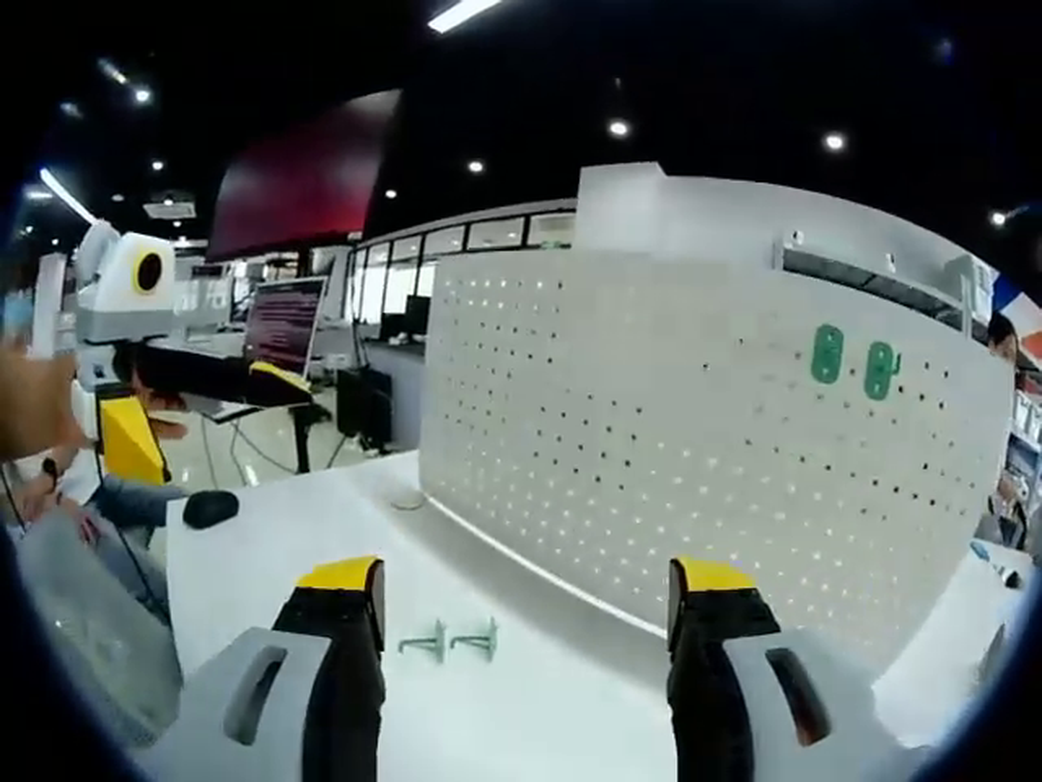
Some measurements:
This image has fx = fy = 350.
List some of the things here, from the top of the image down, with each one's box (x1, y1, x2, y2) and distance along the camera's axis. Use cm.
computer monitor: [244, 277, 326, 376], 66.4 cm
computer monitor: [404, 295, 431, 336], 277.0 cm
computer monitor: [379, 313, 405, 342], 274.2 cm
green hook: [449, 619, 498, 661], 26.3 cm
green hook: [397, 619, 446, 663], 25.3 cm

